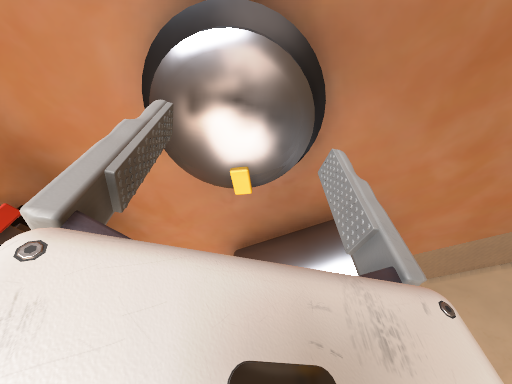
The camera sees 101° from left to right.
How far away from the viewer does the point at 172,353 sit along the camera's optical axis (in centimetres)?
3.3

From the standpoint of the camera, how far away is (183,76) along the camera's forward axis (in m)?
0.133

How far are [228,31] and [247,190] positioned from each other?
113mm

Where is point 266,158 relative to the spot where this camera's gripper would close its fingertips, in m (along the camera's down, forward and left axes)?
(0.006, 0.030, -0.010)

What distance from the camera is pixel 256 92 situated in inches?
5.45

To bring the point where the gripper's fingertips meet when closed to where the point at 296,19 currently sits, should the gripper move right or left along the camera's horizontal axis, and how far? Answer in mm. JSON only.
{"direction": "right", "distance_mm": 30}

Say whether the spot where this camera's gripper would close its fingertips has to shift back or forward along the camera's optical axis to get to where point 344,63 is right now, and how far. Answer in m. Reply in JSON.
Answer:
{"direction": "forward", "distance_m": 0.026}

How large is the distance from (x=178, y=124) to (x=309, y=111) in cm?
9.5

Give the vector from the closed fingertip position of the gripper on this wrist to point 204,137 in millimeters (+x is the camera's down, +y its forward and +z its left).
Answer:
(-7, 17, 37)

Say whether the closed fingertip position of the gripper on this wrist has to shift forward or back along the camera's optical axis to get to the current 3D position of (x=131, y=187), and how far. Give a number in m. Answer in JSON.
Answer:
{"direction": "back", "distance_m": 0.051}

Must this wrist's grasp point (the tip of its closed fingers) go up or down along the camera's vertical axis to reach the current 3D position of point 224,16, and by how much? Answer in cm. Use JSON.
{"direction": "up", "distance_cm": 7.7}

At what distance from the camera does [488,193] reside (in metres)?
0.262

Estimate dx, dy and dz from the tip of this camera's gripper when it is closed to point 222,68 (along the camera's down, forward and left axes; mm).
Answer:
(-42, -13, 19)

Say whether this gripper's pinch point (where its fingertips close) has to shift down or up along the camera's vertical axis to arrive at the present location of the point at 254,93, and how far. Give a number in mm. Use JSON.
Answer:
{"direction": "up", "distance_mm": 31}

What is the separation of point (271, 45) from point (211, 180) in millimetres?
111

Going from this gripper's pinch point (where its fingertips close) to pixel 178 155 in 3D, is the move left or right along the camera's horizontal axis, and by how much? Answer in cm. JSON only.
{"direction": "left", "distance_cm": 6.2}

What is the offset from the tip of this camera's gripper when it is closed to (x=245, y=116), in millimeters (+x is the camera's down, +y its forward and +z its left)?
(-19, 5, 6)

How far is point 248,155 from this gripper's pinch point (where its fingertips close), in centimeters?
2.8

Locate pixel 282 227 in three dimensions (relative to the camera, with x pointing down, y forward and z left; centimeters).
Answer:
(5.2, 30.7, -3.8)

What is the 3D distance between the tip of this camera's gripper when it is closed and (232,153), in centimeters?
3.1
